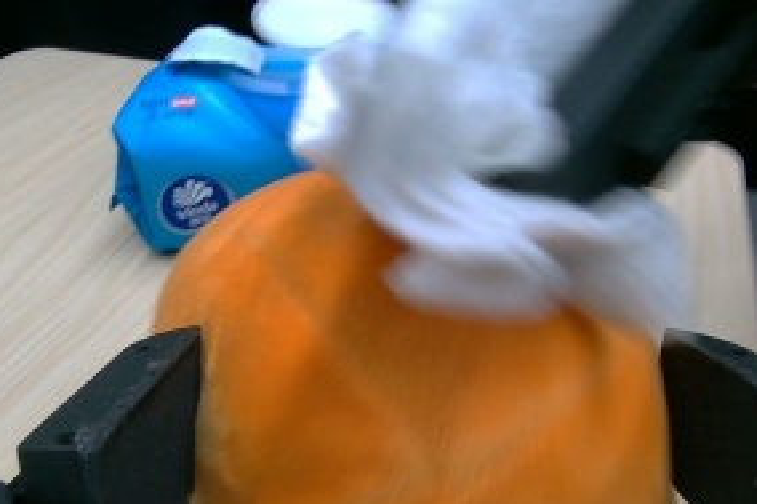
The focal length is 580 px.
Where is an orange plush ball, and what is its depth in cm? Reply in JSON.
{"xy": [430, 500], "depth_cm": 7.4}
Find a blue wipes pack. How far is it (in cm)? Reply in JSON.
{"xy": [201, 126], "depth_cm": 26.1}
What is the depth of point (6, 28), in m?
1.209
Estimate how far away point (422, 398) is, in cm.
7.7
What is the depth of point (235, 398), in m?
0.082
